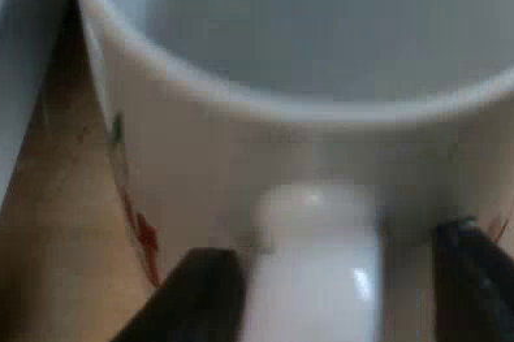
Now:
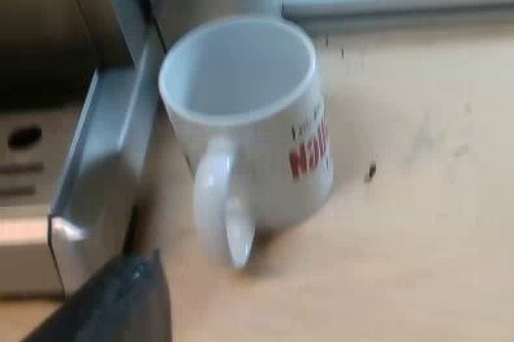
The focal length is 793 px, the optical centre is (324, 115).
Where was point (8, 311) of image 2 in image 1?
out of view
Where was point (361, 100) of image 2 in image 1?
hidden
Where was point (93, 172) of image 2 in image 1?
out of view
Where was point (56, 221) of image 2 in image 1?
out of view
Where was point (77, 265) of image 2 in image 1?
out of view
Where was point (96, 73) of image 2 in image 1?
out of view
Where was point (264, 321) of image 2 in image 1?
out of view
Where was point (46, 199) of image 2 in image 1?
out of view
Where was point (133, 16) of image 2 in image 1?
out of view
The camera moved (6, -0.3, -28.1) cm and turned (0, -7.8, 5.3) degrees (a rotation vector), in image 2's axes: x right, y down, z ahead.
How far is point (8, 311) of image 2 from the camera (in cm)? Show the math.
In image 1: out of view, so can't triangulate
Depth by eye ≈ 43.0 cm
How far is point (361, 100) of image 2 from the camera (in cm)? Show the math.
In image 1: hidden, so can't triangulate
Depth by eye ≈ 51.5 cm
